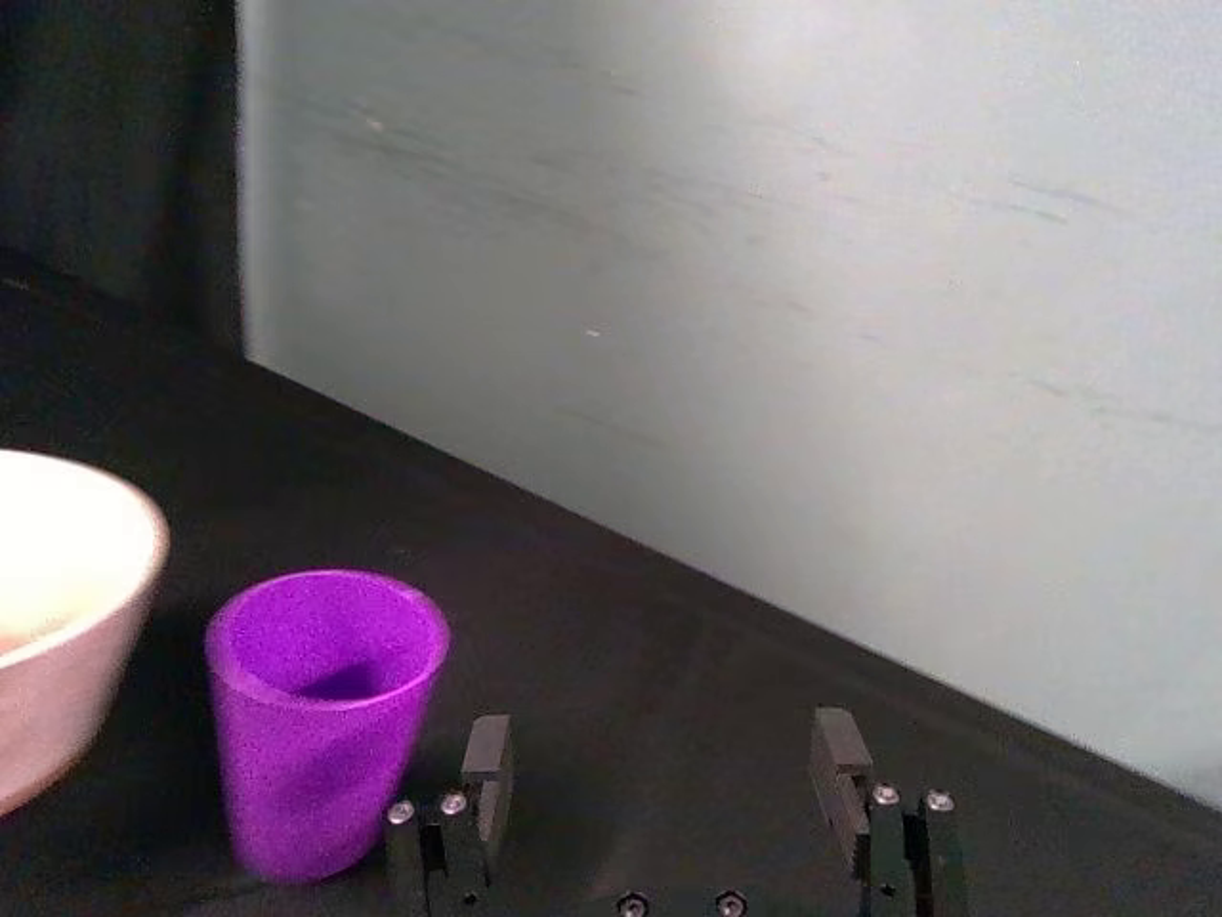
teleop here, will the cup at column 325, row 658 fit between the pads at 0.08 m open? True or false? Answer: true
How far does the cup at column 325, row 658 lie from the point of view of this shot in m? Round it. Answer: ~0.26 m
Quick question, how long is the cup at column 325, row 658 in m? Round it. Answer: ~0.10 m
